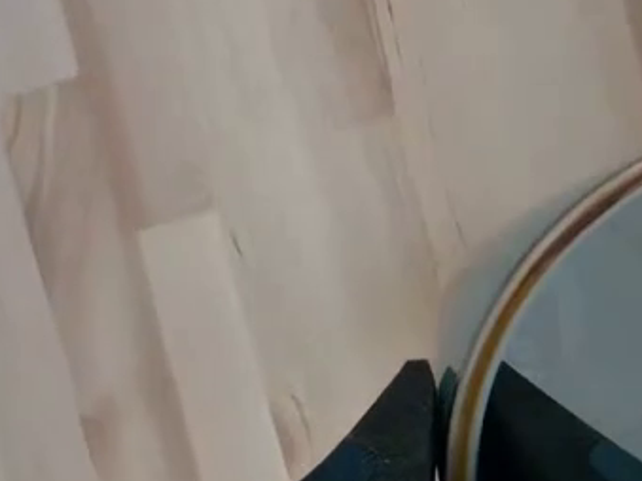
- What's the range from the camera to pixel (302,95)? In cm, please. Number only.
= 29.2
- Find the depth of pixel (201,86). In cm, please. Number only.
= 30.1
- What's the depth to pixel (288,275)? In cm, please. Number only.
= 29.1
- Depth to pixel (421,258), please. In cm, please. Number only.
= 28.0
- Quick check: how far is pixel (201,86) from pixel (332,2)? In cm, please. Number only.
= 7.2
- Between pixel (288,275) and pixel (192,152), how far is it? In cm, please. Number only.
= 7.4
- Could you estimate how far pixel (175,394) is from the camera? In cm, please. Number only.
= 29.9
